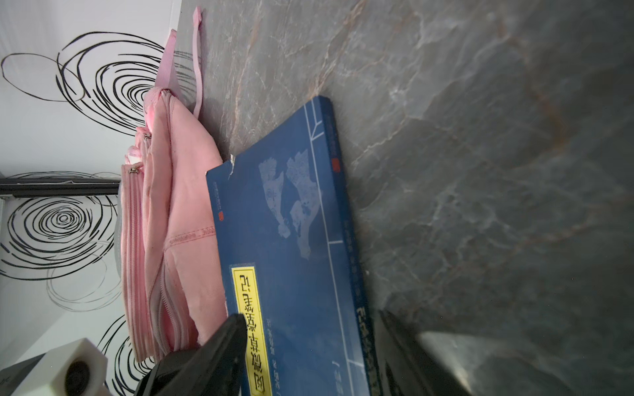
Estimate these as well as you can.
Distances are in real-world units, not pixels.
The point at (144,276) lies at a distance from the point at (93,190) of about 83.6 centimetres.
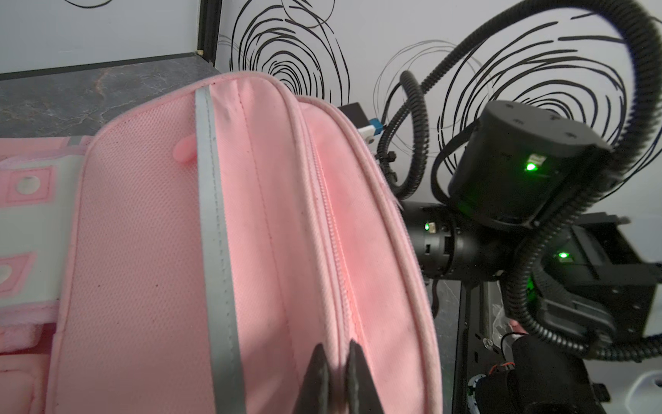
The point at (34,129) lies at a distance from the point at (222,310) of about 41.2 centimetres.
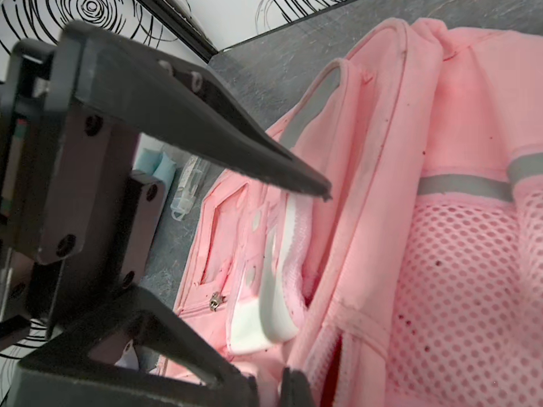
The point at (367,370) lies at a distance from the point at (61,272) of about 10.9 centimetres.
